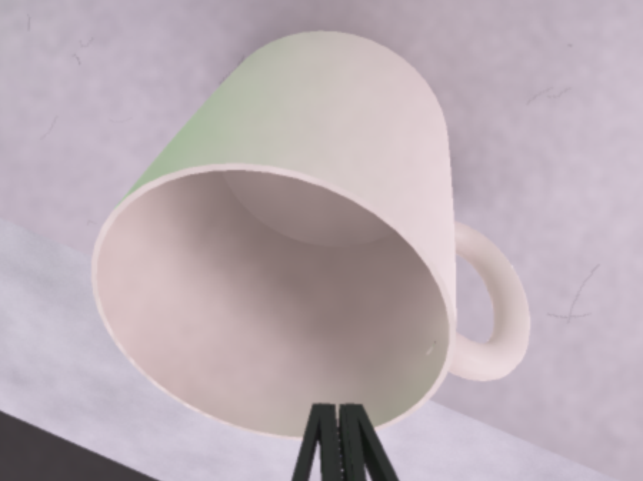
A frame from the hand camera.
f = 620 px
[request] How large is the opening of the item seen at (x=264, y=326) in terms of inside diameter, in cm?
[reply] 8.7 cm
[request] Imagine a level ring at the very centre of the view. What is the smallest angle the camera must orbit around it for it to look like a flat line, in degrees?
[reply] 52°
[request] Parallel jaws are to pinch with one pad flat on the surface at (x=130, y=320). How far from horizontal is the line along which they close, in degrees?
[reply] 1°
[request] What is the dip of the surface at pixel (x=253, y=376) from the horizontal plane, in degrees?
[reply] 89°
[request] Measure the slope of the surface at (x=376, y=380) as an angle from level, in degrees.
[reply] 89°
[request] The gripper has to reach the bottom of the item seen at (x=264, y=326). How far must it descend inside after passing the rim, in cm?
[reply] 8.7 cm
